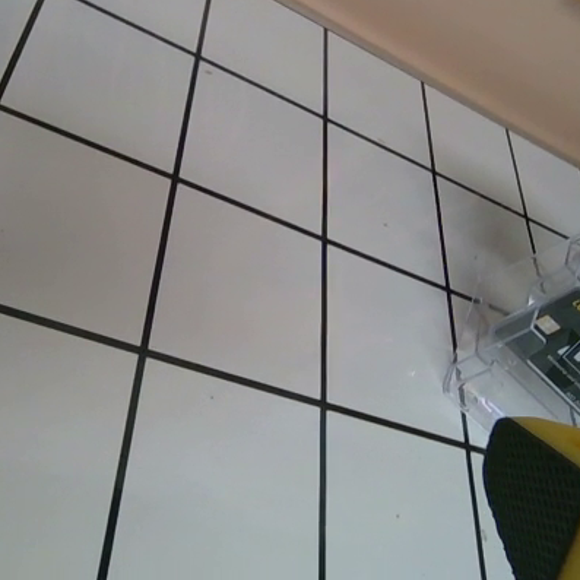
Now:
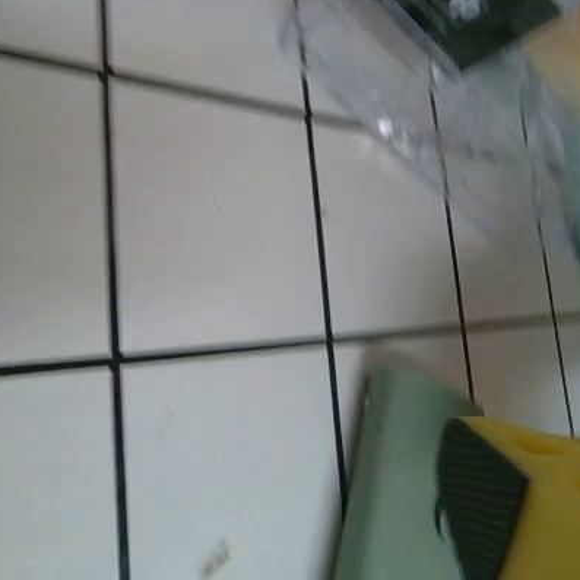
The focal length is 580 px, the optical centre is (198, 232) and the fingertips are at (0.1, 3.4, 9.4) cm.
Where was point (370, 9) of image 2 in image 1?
[517, 365]
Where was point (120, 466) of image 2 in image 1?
out of view
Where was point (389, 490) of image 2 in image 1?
out of view
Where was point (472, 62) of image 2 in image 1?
out of view
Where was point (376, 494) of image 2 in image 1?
out of view
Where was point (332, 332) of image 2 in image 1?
out of view
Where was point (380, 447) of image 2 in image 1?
out of view
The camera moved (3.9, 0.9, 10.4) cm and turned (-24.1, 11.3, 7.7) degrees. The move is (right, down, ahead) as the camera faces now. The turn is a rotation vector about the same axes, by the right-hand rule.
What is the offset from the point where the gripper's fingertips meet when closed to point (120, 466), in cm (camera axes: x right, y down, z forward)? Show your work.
Same point in image 1: out of view, so can't triangulate
Depth by eye ≈ 18.3 cm
Right of the camera = (x - centre x) * depth / focal length = (120 - 198) * 18.3 / 580 = -2.5 cm
Down from the camera = (y - centre y) * depth / focal length = (466 - 232) * 18.3 / 580 = 7.4 cm
From the fingertips = (right, down, depth) - fingertips = (-2.5, 7.4, 18.3) - (0.1, 3.4, 9.4) = (-2.6, 4.0, 8.9) cm
Between the fingers? no
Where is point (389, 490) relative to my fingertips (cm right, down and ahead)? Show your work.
Same point in image 1: out of view, so can't triangulate
Depth by eye ≈ 23.3 cm
Right of the camera = (x - centre x) * depth / focal length = (389 - 198) * 23.3 / 580 = 7.7 cm
Down from the camera = (y - centre y) * depth / focal length = (490 - 232) * 23.3 / 580 = 10.4 cm
From the fingertips = (right, down, depth) - fingertips = (7.7, 10.4, 23.3) - (0.1, 3.4, 9.4) = (7.6, 7.0, 13.9) cm
Between the fingers? no
